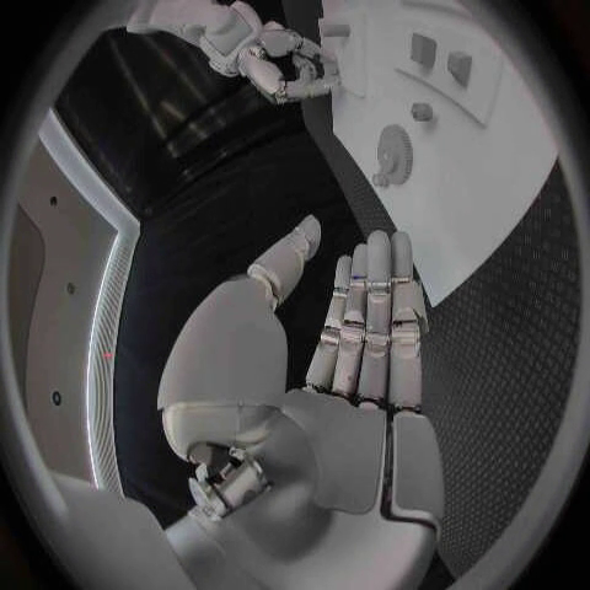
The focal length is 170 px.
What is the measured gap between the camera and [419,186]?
0.478 feet

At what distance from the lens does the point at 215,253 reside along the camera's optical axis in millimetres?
898

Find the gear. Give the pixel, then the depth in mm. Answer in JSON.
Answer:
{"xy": [393, 154], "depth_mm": 152}

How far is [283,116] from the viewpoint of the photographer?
0.965m

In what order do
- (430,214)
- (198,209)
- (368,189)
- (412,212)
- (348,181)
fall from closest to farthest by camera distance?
(430,214) → (412,212) → (368,189) → (348,181) → (198,209)

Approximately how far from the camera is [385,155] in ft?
0.543

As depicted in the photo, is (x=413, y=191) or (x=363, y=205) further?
(x=363, y=205)

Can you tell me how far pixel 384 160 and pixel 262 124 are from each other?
49.34 inches

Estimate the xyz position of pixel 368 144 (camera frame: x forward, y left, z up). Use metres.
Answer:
(0.223, -0.119, 0.205)

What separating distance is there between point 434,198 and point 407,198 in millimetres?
52

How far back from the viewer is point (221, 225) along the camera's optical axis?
92.3cm

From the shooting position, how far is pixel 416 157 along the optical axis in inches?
5.26

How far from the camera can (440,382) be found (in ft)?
0.575

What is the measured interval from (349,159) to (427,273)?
0.278 m

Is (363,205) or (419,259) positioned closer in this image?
(419,259)

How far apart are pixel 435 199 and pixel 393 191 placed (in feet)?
0.281

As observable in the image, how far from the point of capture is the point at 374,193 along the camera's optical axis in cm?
27.3

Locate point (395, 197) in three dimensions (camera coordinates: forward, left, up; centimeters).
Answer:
(20.5, -14.4, 11.7)

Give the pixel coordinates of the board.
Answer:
(492, 183)
